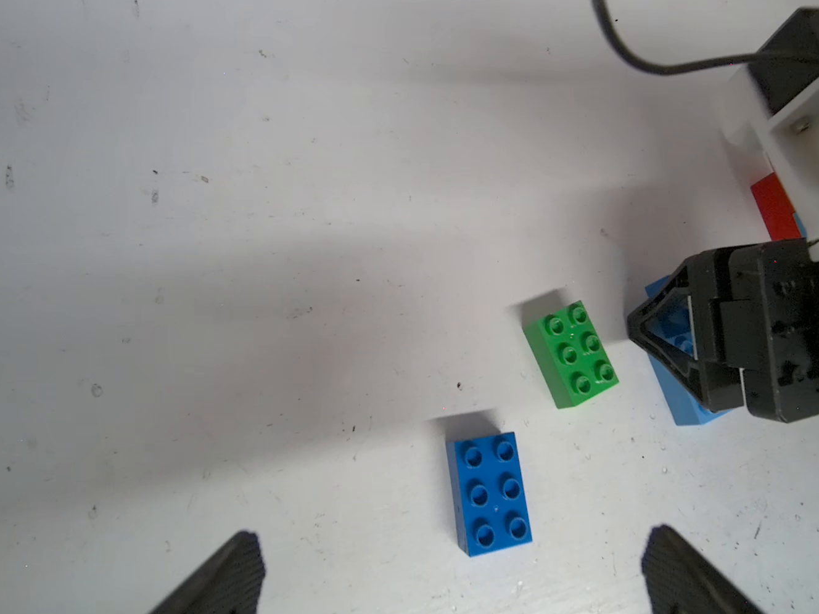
> To close the horizontal gap between the green brick at (571, 354) and the gripper by moving only the gripper, should it be shifted left or right?
right
> If the gripper moved sideways into the green brick at (571, 354), which side of the gripper, left or right, would trail behind the contact, as the camera sees it?
left
